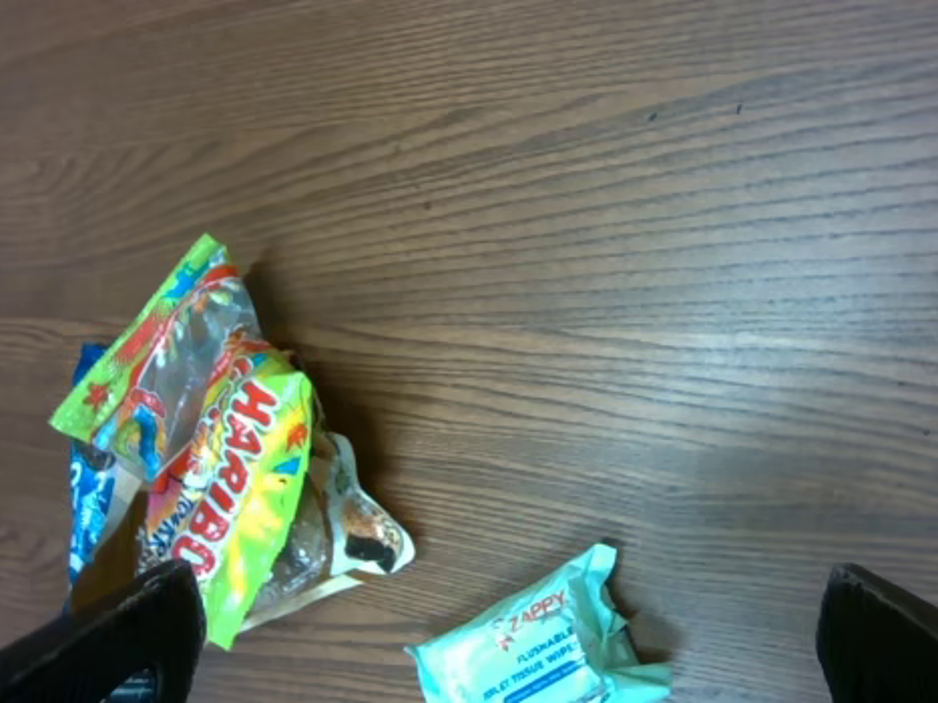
The distance from the fingertips to the mint-green packet is 223 millimetres.
